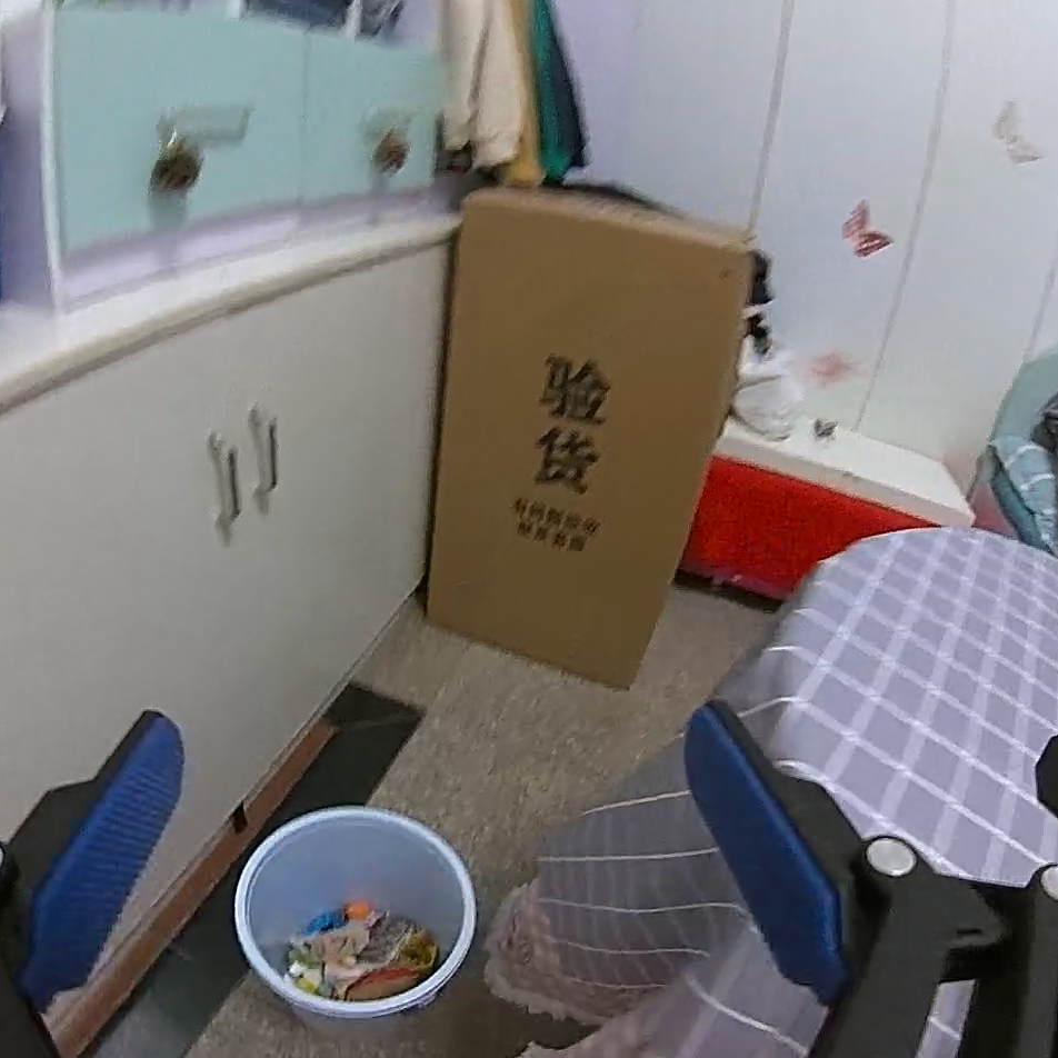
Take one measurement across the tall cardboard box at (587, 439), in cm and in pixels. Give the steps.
Physical size ≈ 43.7 cm
Edge pixels: (444, 417), (709, 458)
Size in pixels = √((709 - 444)² + (458 - 417)²) = 268 px
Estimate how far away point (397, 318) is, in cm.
93.8
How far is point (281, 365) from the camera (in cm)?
72.1
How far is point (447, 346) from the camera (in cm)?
112.1
